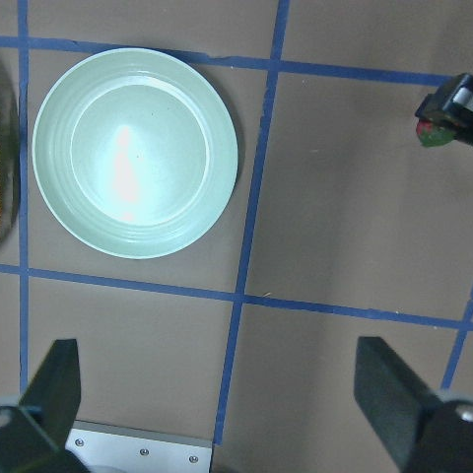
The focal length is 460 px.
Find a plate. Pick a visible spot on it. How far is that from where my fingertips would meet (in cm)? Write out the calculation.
Where the fingertips would meet: at (216, 346), depth ~ 15.9 cm
Plate: at (134, 140), depth ~ 44.7 cm
Forward = object depth - fingertip depth = 44.7 - 15.9 = 28.8 cm
Right of the fingertips ~ -5.9 cm
Down from the fingertips ~ -13.0 cm
Straight-line distance = sqrt(forward**2 + right**2 + down**2) = sqrt(28.8**2 + (-5.9)**2 + (-13.0)**2) = 32.1 cm
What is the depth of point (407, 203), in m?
0.45
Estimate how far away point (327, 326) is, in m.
0.49
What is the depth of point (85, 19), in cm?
42.7
